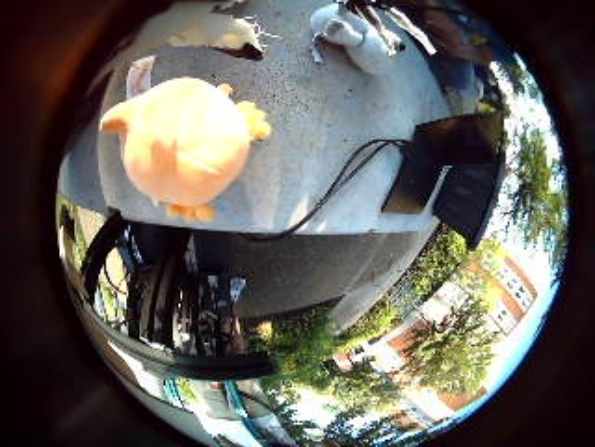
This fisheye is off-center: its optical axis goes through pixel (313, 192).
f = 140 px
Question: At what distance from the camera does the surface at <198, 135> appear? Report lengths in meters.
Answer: 0.071 meters, roughly.

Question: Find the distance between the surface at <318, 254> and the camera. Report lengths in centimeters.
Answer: It's about 116.7 centimeters away.

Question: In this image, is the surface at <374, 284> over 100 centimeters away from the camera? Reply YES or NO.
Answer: YES

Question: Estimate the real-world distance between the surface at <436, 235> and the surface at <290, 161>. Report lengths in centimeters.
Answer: It's about 434.5 centimeters.

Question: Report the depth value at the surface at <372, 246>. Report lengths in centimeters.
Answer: It's 153.5 centimeters away.

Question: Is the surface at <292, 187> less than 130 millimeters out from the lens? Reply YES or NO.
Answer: NO

